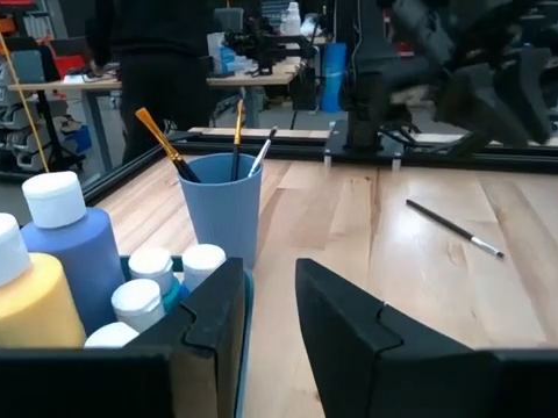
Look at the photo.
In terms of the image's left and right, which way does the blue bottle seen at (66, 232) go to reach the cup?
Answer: Right
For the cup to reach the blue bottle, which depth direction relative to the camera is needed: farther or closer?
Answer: Closer
